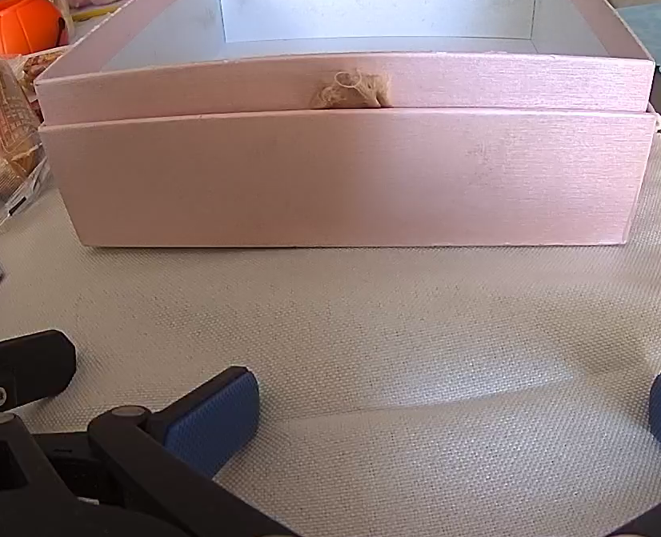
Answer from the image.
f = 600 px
Q1. Please give distance of the orange pumpkin cup at (x=15, y=28) from the empty pink box at (x=358, y=184). No need to be exact.
A1. 624 millimeters

Q2. I'd like to know how much farther the orange pumpkin cup at (x=15, y=28) is than the empty pink box at (x=358, y=184) from where the camera is. No need to be exact.
A2. 417 millimeters

Q3. Farther one, the spot at (x=609, y=519) or the spot at (x=573, y=225)?
A3. the spot at (x=573, y=225)

Q4. Distance of the spot at (x=148, y=296) from camera < 90 millimeters?
A4. no

Q5. Tell me how far into the scene the spot at (x=278, y=174) sits, measured from the camera. No need to be exact.
A5. 178 millimeters

Q6. Could you tell me how far apart the spot at (x=148, y=296) and the spot at (x=278, y=174) really are? No need to be exact.
A6. 60 millimeters

Q7. Can you estimate how far the spot at (x=19, y=319) is from the spot at (x=573, y=225)? No need to be exact.
A7. 191 millimeters

Q8. The spot at (x=281, y=505) — depth? No need to be exact.
A8. 131 millimeters

